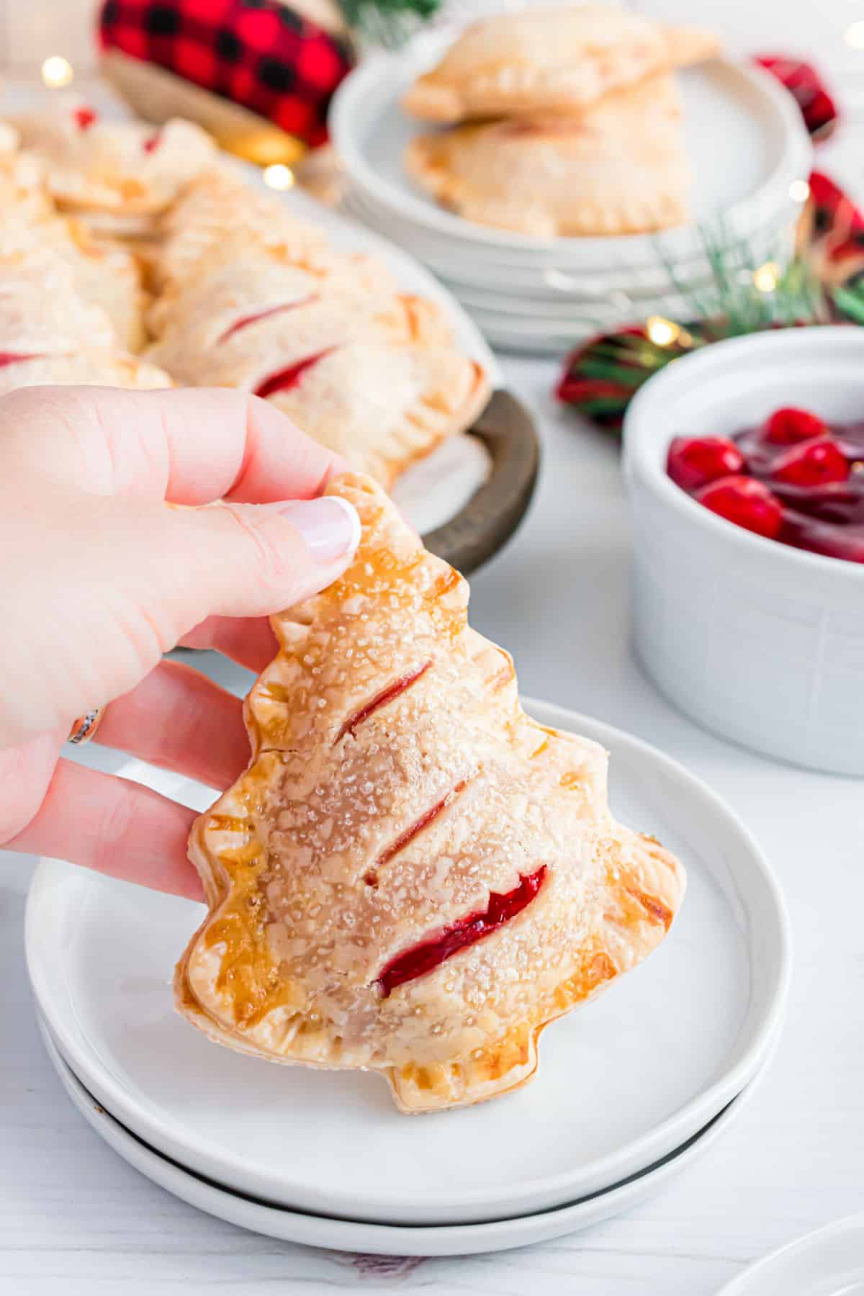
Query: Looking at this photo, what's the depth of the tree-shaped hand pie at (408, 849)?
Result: 40.5 cm, roughly.
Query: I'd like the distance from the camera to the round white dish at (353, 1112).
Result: Somewhere near 41.5 cm.
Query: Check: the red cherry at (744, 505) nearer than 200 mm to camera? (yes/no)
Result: no
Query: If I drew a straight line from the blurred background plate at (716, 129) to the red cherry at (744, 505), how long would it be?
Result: About 33.3 cm apart.
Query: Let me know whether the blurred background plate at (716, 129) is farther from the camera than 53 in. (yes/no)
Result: no
